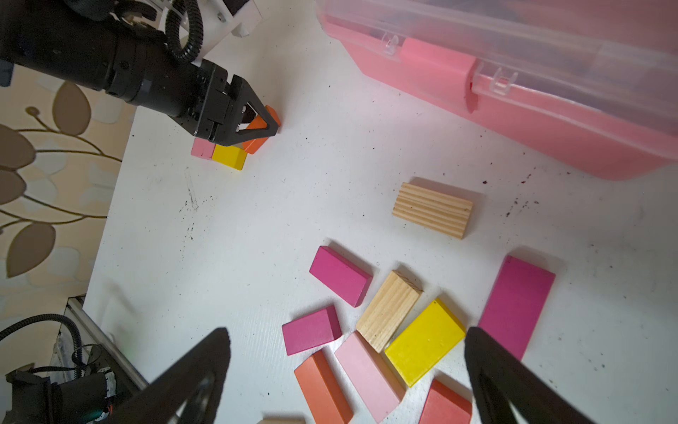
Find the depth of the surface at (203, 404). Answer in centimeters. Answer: 8.2
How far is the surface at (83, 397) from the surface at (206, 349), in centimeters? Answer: 51.2
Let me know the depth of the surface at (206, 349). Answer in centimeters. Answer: 8.2
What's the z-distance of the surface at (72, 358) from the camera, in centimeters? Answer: 43.2
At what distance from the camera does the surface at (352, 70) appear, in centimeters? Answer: 28.0
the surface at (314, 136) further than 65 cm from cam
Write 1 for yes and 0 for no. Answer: 0
